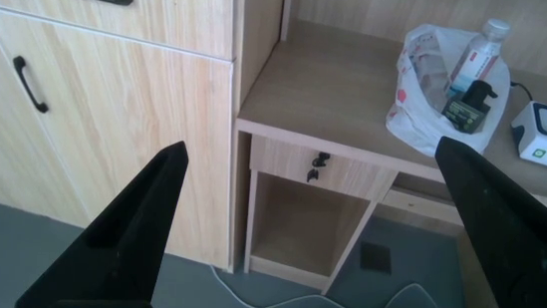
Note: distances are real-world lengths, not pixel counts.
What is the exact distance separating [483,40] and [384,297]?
74.0 cm

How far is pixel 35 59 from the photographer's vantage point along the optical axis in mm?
551

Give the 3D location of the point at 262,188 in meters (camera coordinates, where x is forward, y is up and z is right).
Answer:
(0.754, -0.080, -0.026)

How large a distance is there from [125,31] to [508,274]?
52.5 cm

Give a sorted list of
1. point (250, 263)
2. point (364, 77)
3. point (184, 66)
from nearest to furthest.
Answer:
1. point (184, 66)
2. point (364, 77)
3. point (250, 263)

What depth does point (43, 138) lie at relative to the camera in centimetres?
68.9

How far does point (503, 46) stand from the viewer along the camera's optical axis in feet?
2.410

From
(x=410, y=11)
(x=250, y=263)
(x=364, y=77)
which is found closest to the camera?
(x=364, y=77)

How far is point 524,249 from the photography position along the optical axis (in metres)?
0.084

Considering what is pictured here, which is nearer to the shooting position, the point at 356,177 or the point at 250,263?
the point at 356,177

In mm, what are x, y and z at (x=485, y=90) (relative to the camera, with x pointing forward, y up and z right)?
(484, 94, 313)

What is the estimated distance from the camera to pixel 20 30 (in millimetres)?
521

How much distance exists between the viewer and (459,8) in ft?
2.322

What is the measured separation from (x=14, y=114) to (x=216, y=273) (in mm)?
619

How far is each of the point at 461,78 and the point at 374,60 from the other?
7.89 inches

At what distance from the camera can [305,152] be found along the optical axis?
56.5cm

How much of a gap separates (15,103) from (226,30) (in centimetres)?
47.0

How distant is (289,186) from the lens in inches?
41.32

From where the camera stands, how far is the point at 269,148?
583mm

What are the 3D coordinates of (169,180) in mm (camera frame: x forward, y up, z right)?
(113, -9, -35)

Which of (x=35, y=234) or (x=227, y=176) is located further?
(x=35, y=234)

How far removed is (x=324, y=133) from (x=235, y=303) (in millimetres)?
606

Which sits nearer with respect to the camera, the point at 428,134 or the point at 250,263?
the point at 428,134
